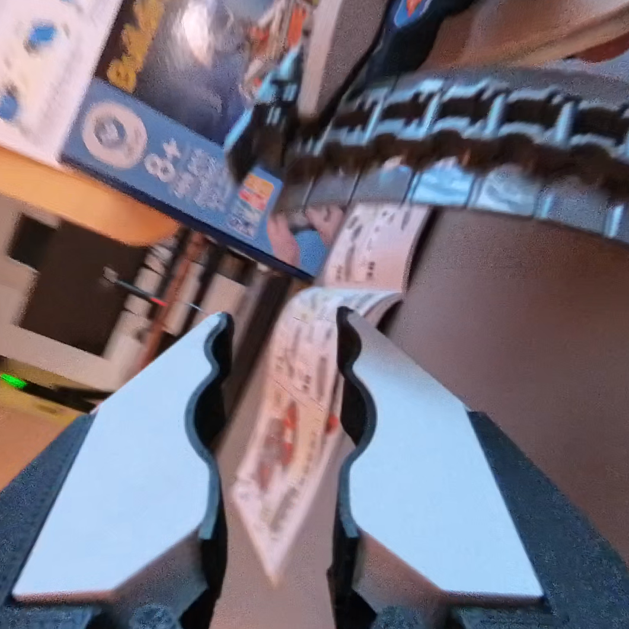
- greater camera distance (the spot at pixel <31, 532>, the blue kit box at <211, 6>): blue kit box at <211, 6>
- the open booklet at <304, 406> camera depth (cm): 30.1
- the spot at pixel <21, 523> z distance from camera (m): 0.067
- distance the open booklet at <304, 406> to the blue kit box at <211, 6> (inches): 12.1
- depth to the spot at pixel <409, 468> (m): 0.080
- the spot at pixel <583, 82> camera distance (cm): 9.7
